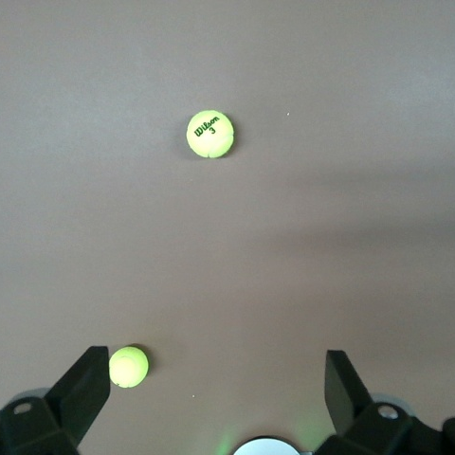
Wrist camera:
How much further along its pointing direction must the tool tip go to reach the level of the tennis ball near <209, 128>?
Around 368 millimetres forward.
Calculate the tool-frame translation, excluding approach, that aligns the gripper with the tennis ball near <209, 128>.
Move the gripper 34 millimetres to the left and 175 millimetres up.
